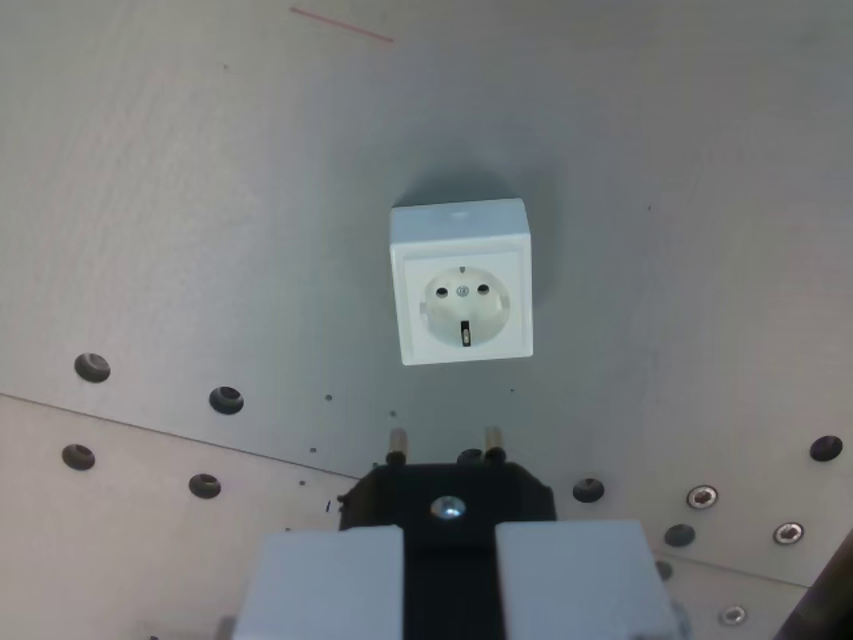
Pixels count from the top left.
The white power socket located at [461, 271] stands 1.9 inches high.
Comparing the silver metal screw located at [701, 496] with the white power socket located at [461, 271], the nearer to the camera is the white power socket.
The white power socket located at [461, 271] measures 2.3 inches across.
